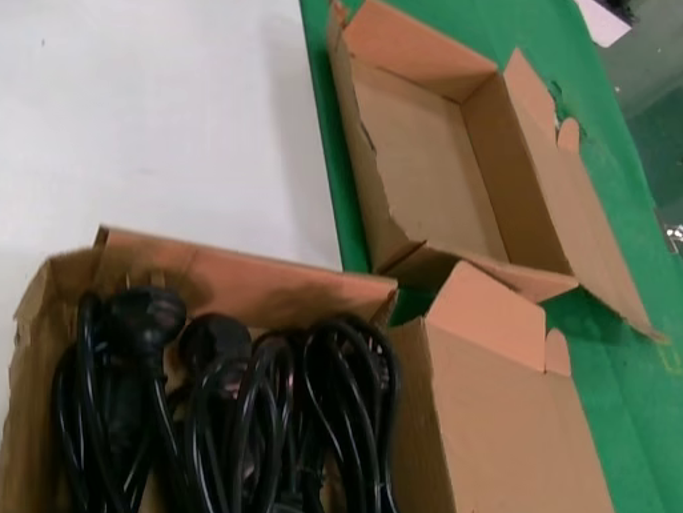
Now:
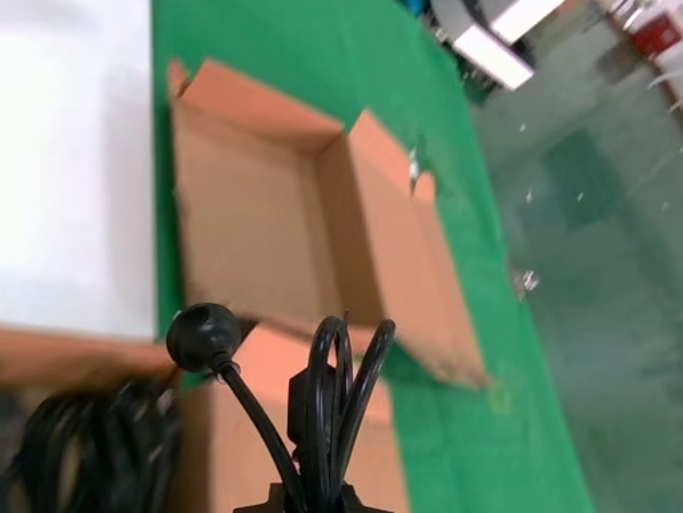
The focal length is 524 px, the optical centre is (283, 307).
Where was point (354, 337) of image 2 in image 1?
[543, 279]
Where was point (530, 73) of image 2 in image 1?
[628, 27]
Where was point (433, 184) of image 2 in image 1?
[577, 132]
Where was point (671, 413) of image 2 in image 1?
out of view
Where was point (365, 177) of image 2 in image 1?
[523, 118]
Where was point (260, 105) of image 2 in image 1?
[415, 44]
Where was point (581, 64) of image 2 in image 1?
[679, 16]
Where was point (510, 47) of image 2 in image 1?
out of view
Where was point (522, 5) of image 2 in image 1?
out of view
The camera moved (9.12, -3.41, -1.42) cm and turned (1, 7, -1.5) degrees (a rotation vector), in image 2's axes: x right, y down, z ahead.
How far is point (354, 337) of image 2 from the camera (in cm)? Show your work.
In image 1: (543, 279)
Lens distortion: small
With the camera's turn undone = (543, 279) rotated by (-1, -7, 1.5) degrees = (468, 295)
Parallax in x = 468 − 354 = 114 px
Pixels from centre = 468 − 283 = 185 px
Depth = (focal length × move right − pixels from centre × move ahead) ÷ parallax = (524 × 9.12 − 185 × (-1.42)) ÷ 114 = (4778.88 − (-262.7)) ÷ 114 = 5041.58 ÷ 114 = 44.2 cm
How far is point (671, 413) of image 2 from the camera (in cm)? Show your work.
In image 1: out of view, so can't triangulate
Estimated depth ≈ 335.8 cm
